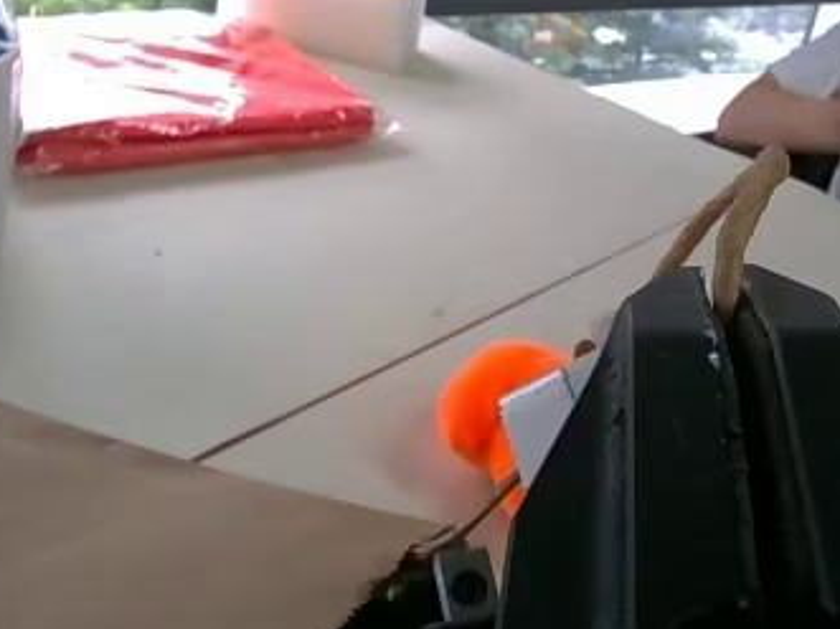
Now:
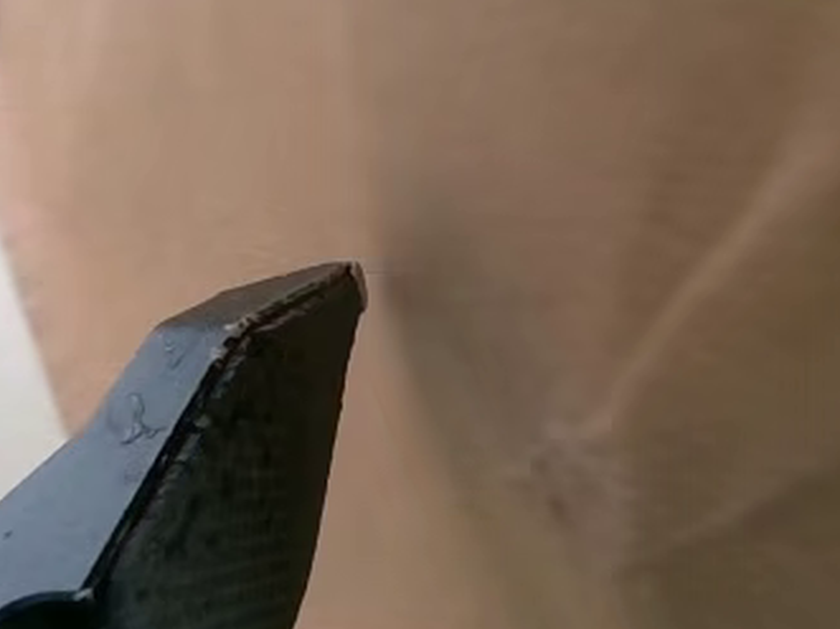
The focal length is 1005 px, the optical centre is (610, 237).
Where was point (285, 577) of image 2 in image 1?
on the gripper
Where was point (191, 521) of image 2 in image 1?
on the gripper
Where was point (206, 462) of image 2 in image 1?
on the gripper
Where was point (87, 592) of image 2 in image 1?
on the gripper
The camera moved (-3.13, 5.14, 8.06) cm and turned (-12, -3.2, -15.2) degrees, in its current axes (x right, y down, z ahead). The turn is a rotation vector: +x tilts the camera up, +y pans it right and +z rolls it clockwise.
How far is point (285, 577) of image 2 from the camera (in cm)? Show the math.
Match in image 1: it moves with the camera, so can't triangulate
Estimated depth: about 7.8 cm
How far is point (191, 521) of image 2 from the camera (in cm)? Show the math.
Match in image 1: it moves with the camera, so can't triangulate
Estimated depth: about 6.4 cm
